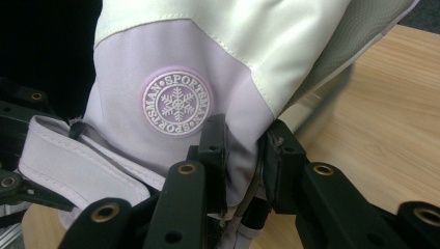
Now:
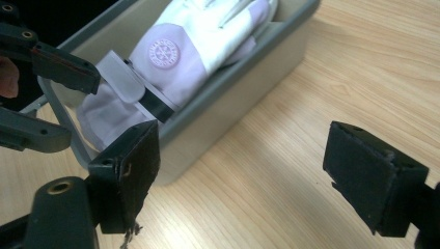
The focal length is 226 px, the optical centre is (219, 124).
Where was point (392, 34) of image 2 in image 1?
[421, 90]
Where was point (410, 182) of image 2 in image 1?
on the gripper
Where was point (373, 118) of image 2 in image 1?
[414, 182]
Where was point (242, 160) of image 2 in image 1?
[282, 226]
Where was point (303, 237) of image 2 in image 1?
out of view
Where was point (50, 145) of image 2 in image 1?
moved
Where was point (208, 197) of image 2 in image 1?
out of view
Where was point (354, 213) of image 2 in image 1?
out of view
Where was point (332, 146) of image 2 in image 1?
on the gripper
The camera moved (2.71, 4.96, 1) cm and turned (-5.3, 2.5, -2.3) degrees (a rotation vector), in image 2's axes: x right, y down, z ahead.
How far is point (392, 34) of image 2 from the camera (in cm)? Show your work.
In image 1: (421, 90)
Lens distortion: small
Without the rotation = (421, 90) rotated by (5.3, -2.5, 2.3) degrees = (409, 78)
Parallax in y = 78 - 34 = 44 px
Pixels from centre = 78 - 124 = -46 px
Depth = (focal length * move down - pixels from centre * move ahead) / parallax = (226 * 4.96 - (-46) * 1) / 44 = (1120.96 - (-46)) / 44 = 1166.96 / 44 = 26.5 cm
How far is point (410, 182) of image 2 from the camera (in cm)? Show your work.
In image 1: it moves with the camera, so can't triangulate
Depth by eye ≈ 6.3 cm
